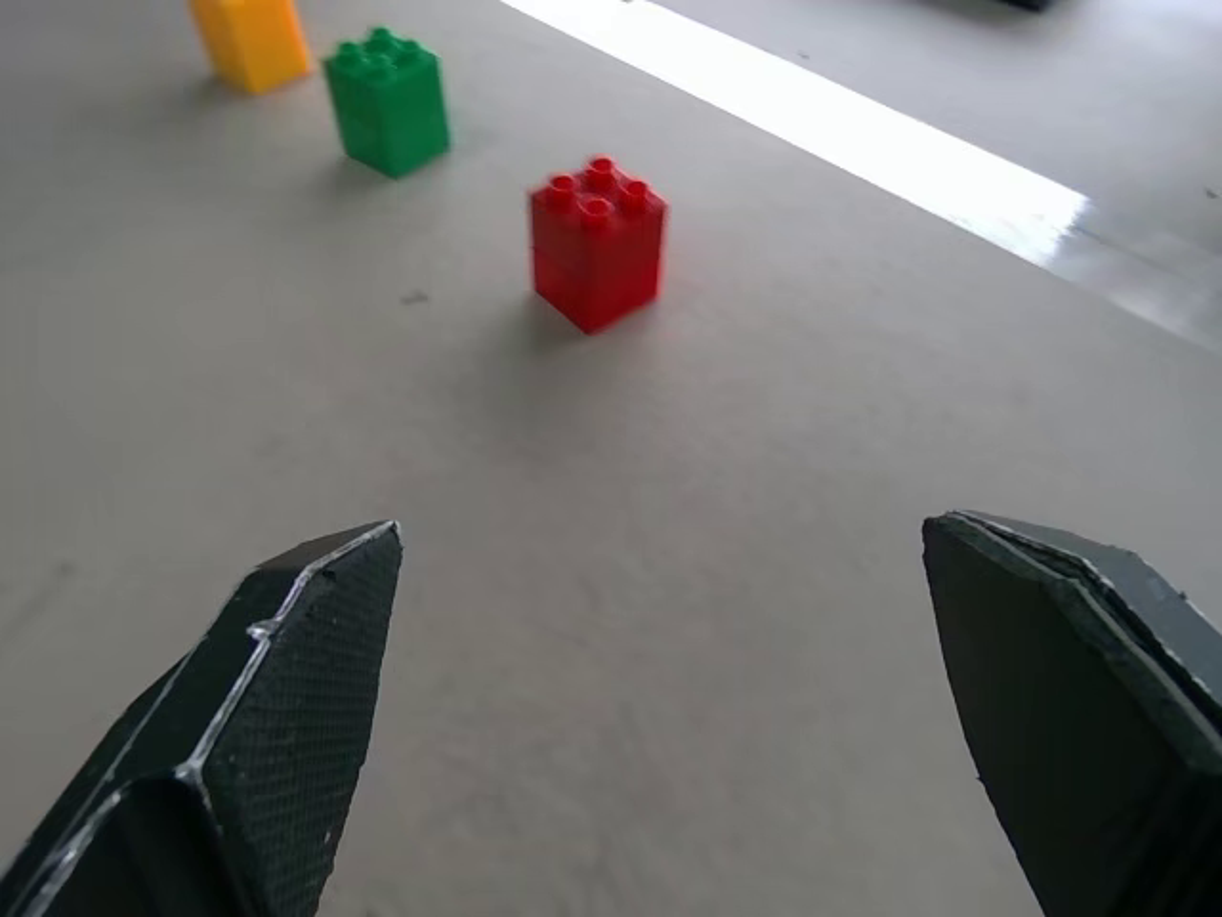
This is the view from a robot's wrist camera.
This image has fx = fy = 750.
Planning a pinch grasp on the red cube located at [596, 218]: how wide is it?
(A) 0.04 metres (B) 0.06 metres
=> A
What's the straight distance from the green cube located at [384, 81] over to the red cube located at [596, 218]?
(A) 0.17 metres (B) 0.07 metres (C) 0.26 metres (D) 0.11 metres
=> D
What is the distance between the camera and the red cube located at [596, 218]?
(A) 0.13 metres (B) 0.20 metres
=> B
